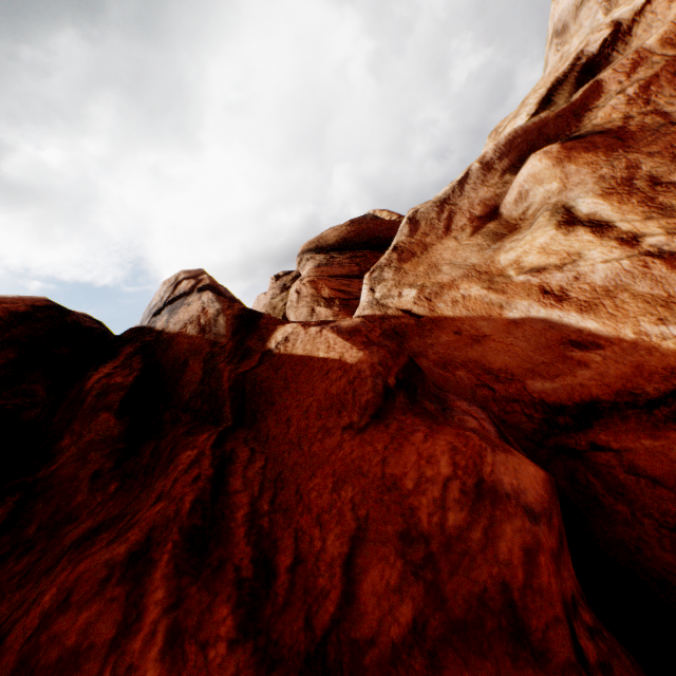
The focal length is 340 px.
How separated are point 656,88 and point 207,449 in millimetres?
9557

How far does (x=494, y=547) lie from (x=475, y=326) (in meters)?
4.52

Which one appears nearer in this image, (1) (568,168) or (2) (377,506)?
(2) (377,506)

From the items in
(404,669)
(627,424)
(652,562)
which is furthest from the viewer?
(627,424)

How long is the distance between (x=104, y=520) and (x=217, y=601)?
58.6 inches

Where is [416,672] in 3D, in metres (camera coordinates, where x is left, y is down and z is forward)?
(-0.48, 2.06, 2.08)

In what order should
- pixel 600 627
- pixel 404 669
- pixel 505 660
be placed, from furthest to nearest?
pixel 600 627
pixel 505 660
pixel 404 669

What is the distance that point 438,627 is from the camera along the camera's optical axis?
2234mm

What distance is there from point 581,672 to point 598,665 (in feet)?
0.91

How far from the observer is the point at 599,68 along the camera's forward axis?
7.02m

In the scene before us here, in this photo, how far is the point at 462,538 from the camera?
8.27 feet

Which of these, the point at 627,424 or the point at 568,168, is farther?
the point at 568,168

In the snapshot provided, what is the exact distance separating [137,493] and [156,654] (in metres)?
1.57

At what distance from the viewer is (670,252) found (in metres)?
5.11

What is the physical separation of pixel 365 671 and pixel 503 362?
192 inches

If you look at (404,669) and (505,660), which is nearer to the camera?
(404,669)

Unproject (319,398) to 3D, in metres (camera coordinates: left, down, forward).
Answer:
(0.21, 0.68, 3.80)

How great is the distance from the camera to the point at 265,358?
4941 mm

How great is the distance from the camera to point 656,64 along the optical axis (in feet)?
20.3

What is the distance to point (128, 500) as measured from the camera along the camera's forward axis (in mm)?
3285

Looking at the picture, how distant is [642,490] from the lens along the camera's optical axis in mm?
3990

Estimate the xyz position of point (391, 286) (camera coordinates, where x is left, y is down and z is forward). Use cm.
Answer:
(-124, -119, 784)

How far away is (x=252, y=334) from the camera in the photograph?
547cm
